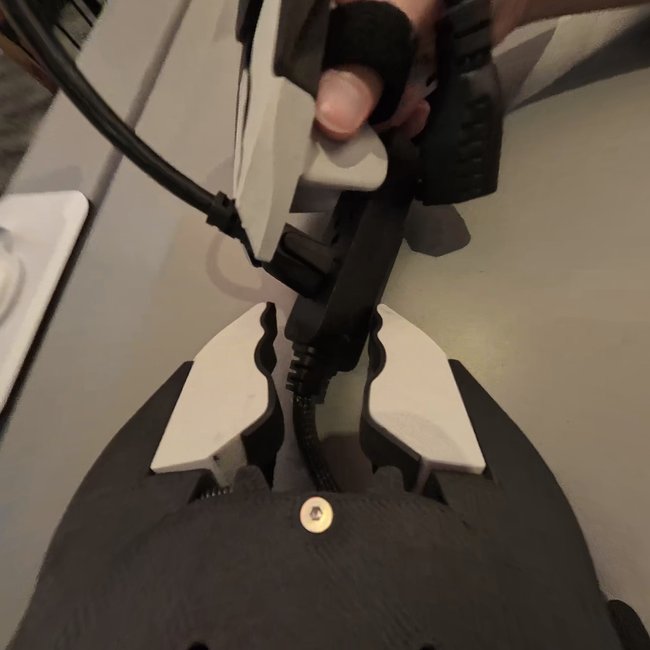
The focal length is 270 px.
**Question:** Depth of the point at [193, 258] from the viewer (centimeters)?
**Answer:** The camera sees the point at [193, 258] at a depth of 20.4 centimeters.

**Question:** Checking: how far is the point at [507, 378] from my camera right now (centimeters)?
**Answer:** The distance between the lens and the point at [507, 378] is 12.6 centimeters.

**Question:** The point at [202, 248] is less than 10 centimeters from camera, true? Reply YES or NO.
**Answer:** NO

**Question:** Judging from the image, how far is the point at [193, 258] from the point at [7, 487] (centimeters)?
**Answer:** The straight-line distance between the point at [193, 258] and the point at [7, 487] is 21.0 centimeters.

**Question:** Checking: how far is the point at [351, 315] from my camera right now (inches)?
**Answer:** From where the picture was taken, the point at [351, 315] is about 4.9 inches away.

